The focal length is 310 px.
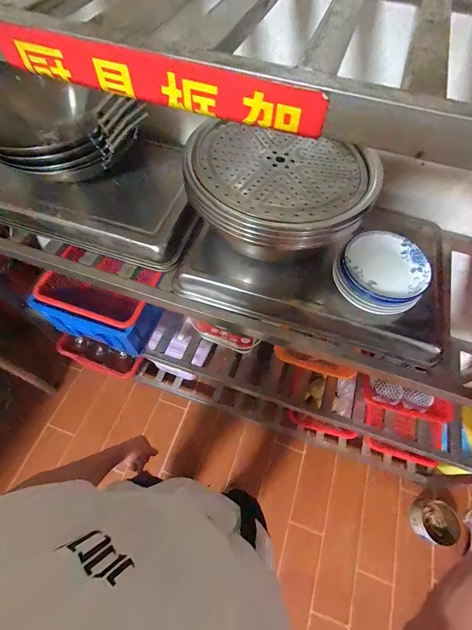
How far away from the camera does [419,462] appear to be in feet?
3.90

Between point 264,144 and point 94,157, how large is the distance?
341 mm

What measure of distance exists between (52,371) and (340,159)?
1396mm

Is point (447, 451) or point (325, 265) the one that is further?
point (447, 451)

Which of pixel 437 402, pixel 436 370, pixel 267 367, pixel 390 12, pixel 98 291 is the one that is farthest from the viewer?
pixel 267 367

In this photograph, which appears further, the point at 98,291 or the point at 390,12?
the point at 98,291

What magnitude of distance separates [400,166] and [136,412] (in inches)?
53.32

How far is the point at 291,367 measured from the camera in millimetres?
1318

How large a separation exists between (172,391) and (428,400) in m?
1.02

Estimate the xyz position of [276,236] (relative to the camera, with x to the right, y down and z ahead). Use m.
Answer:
(0.067, -0.130, 0.506)

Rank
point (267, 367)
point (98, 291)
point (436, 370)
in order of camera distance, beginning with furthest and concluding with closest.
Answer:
1. point (267, 367)
2. point (98, 291)
3. point (436, 370)

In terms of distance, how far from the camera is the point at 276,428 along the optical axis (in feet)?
4.48

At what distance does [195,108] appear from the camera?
291 mm

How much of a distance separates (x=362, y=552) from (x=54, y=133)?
1.77 meters

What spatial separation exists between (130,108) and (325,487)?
1.52 m

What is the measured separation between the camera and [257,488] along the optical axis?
4.292ft

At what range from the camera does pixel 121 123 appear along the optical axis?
0.58m

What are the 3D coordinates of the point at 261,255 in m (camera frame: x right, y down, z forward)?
(0.053, -0.121, 0.618)

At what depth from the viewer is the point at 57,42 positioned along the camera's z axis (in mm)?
283

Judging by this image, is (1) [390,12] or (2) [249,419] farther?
(2) [249,419]

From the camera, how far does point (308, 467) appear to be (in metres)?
1.47

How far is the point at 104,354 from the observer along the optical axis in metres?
1.30

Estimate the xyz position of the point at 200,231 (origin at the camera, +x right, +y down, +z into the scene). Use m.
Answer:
(-0.076, -0.179, 0.657)
